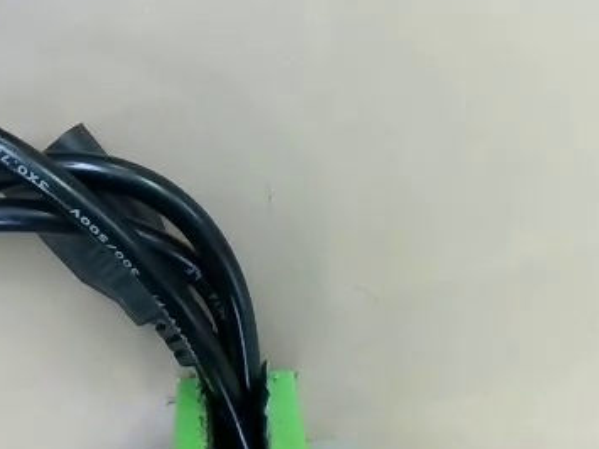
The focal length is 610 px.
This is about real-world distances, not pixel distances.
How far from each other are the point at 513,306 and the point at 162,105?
110 mm

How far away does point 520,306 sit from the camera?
0.168 m

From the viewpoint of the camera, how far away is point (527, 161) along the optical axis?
6.31 inches

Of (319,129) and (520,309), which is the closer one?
(319,129)

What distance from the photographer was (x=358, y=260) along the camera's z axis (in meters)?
0.155

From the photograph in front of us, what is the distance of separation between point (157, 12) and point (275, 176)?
0.048 m

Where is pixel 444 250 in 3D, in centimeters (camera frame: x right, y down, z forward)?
(3.9, 0.7, 16.0)

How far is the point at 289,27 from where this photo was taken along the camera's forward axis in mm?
141

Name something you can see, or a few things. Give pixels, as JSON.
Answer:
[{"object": "cable coil", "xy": [103, 264]}]

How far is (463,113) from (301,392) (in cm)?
8.4

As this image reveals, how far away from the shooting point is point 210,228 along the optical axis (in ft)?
0.425

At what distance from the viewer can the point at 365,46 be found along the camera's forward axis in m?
0.146

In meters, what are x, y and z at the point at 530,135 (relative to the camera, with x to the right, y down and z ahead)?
(0.064, -0.025, 0.159)

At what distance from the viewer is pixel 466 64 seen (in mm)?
152

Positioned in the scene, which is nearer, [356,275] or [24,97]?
[24,97]

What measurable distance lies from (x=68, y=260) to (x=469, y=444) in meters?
0.127

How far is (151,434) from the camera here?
152 millimetres
